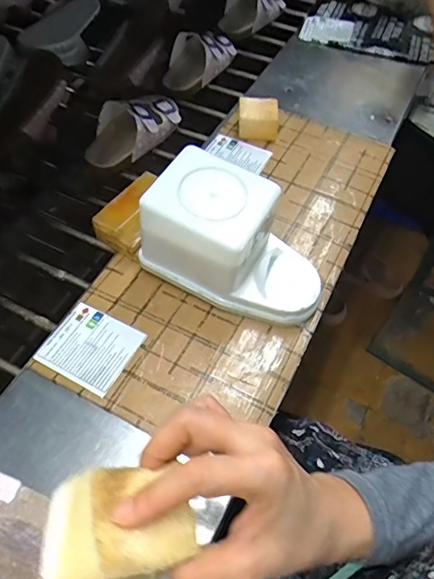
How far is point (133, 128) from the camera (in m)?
0.664
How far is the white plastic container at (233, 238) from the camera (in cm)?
46.8
